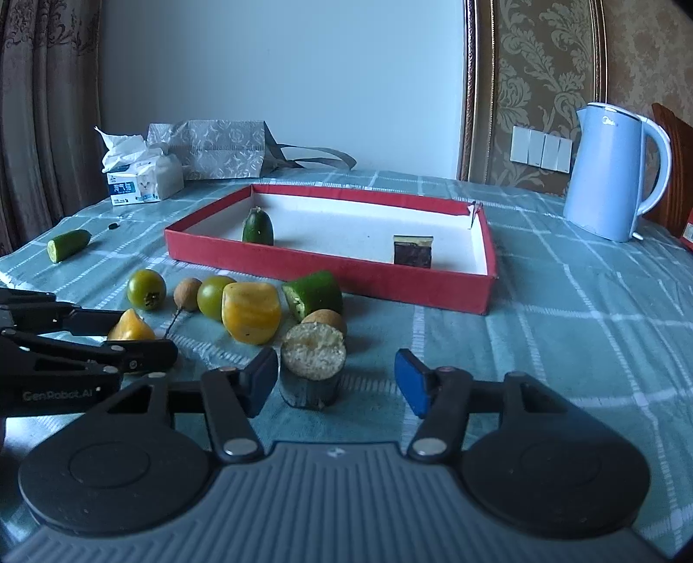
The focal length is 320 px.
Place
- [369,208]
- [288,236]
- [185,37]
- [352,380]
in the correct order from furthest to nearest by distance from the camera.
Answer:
[185,37]
[369,208]
[288,236]
[352,380]

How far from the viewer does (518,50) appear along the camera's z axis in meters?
0.532

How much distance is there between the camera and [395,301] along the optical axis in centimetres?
25.2

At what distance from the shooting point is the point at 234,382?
3.52 inches

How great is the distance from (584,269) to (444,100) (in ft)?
1.918

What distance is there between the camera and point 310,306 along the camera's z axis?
0.706ft

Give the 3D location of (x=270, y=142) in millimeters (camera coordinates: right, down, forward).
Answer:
(-129, -272, 611)

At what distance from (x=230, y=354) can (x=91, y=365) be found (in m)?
0.098

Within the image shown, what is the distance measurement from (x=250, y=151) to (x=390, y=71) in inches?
16.58

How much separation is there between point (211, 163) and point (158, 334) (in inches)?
19.15

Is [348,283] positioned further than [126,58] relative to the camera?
No

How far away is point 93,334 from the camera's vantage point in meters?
0.177

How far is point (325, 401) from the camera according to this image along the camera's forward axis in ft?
0.525

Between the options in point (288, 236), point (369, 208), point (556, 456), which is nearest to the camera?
point (556, 456)

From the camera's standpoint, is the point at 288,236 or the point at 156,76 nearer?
the point at 288,236

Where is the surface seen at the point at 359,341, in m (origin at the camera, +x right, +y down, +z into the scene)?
(0.017, 0.043, 0.212)

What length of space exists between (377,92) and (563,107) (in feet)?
1.601

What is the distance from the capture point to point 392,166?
0.809 meters

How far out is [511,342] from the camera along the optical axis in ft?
0.672

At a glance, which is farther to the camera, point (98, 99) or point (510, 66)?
point (98, 99)

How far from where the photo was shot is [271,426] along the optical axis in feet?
0.496

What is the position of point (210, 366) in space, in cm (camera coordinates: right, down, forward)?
(-7.7, 5.6, 18.6)

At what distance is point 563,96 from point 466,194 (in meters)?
0.434
